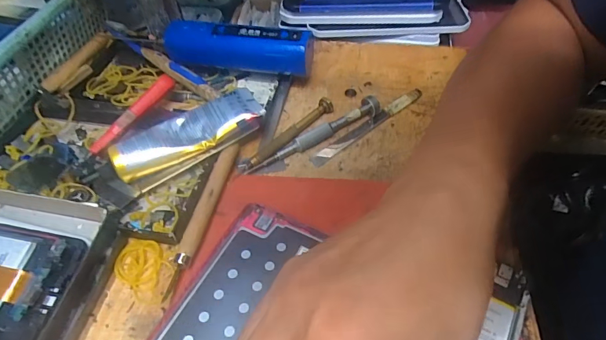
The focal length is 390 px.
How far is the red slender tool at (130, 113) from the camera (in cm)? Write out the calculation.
Opposite edges: (171, 77), (94, 154)
Real span parallel to the image plane ~ 8.3 cm
Apparent span = sqrt((171 - 94)**2 + (154 - 77)**2) = 109 px
Depth = focal length * real span / apparent span = 390 * 8.3 / 109 = 29.7 cm
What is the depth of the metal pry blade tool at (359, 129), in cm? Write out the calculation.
Opposite edges: (312, 163), (420, 89)
Real span parallel to the image plane ~ 11.2 cm
Apparent span = sqrt((420 - 312)**2 + (163 - 89)**2) = 131 px
Depth = focal length * real span / apparent span = 390 * 11.2 / 131 = 33.3 cm
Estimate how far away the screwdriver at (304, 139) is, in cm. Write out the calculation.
Opposite edges: (246, 174), (376, 98)
Real span parallel to the image plane ~ 12.2 cm
Apparent span = sqrt((376 - 246)**2 + (174 - 98)**2) = 151 px
Depth = focal length * real span / apparent span = 390 * 12.2 / 151 = 31.5 cm
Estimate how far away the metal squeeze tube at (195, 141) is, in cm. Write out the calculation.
Opposite edges: (114, 169), (261, 104)
Real span parallel to the image plane ~ 12.4 cm
Apparent span = sqrt((261 - 114)**2 + (169 - 104)**2) = 161 px
Depth = focal length * real span / apparent span = 390 * 12.4 / 161 = 30.0 cm
